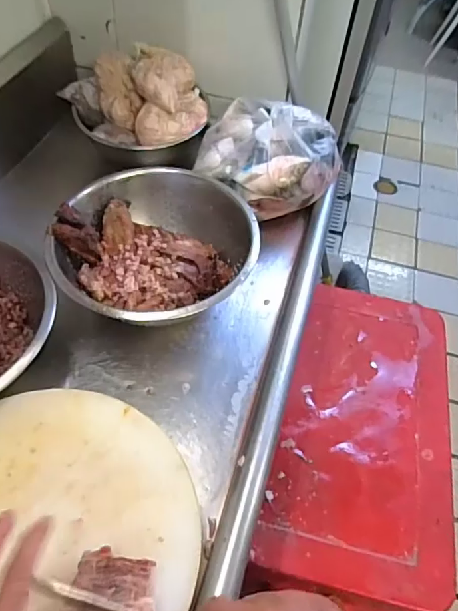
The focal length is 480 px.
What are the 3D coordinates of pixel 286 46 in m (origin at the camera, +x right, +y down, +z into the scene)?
(0.119, -0.536, 0.987)

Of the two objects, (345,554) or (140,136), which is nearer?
(345,554)

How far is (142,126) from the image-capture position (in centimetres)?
93.9

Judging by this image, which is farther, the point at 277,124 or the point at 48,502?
the point at 277,124

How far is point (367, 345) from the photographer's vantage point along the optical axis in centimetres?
114.5

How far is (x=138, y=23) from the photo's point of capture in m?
1.041

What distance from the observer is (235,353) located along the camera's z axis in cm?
80.7

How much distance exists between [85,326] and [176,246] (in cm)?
21.3

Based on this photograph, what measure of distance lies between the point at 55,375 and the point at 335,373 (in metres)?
0.618

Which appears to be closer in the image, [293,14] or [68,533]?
[68,533]

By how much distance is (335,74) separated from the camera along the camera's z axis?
1.232 meters

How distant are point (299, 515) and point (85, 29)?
114.7 cm

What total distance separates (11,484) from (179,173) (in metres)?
0.561

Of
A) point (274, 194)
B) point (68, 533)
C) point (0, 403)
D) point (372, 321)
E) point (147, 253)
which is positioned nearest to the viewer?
point (68, 533)

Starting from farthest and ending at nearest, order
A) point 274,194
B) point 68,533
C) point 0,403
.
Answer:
1. point 274,194
2. point 0,403
3. point 68,533

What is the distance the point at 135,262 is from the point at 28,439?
0.326 m

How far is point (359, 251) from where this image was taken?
2.246 meters

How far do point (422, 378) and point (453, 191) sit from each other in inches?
71.84

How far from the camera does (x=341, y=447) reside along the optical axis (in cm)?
99.5

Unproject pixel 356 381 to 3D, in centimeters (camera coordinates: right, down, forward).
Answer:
(29.2, 17.3, 109.0)

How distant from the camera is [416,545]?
887mm

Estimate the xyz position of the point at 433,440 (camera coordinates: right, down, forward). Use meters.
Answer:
(0.434, 0.286, 1.011)

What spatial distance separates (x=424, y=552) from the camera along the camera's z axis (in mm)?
877
